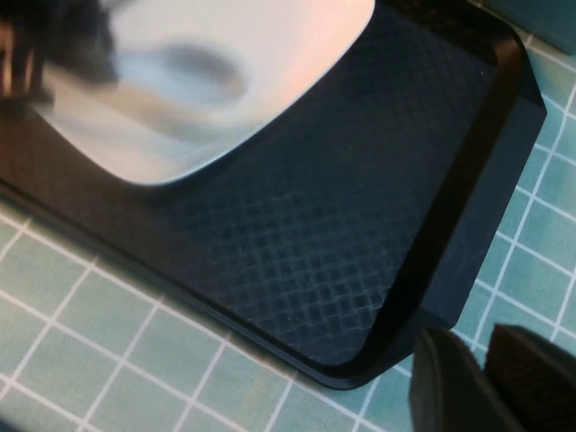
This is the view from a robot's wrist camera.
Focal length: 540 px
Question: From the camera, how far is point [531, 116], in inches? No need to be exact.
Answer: It's 15 in away.

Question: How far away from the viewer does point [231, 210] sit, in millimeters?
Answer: The depth is 357 mm.

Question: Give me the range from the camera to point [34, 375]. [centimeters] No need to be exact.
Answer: It's about 31 cm away.

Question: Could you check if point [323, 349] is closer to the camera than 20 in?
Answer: Yes

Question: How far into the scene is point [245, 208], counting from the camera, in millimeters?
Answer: That's 359 mm.

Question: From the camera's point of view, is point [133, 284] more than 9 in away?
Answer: Yes

